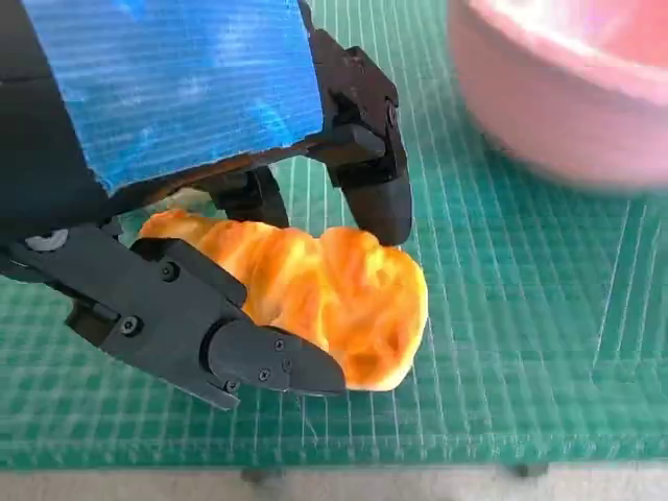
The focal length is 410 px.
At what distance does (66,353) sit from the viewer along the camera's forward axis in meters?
0.18

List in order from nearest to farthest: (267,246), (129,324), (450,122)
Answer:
(129,324)
(267,246)
(450,122)

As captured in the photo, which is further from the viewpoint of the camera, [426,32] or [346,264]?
[426,32]

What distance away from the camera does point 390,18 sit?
0.34m

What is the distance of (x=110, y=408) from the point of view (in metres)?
0.17

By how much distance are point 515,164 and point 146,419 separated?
0.788ft

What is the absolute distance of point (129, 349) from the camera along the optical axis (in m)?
0.08

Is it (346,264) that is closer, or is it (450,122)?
(346,264)

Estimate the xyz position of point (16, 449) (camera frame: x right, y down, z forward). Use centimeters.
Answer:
(-12.5, 7.8, 16.1)

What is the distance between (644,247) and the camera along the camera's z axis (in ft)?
0.72

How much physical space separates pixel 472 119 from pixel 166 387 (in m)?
0.24

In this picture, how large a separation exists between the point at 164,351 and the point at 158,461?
0.348 ft

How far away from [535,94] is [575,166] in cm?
4.3

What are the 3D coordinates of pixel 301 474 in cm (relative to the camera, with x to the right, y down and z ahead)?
(-1.2, 8.7, 15.9)

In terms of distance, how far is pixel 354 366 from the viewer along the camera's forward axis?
14.2 cm

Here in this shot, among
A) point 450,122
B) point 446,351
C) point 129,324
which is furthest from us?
point 450,122

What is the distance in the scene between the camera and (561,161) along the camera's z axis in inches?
7.51

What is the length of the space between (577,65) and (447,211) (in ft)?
0.32

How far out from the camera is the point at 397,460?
0.531 ft

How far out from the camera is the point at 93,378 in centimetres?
17.6

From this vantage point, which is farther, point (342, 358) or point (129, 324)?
point (342, 358)

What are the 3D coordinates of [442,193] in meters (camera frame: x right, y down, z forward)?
(0.063, -0.034, 0.237)

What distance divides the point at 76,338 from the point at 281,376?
0.437 ft
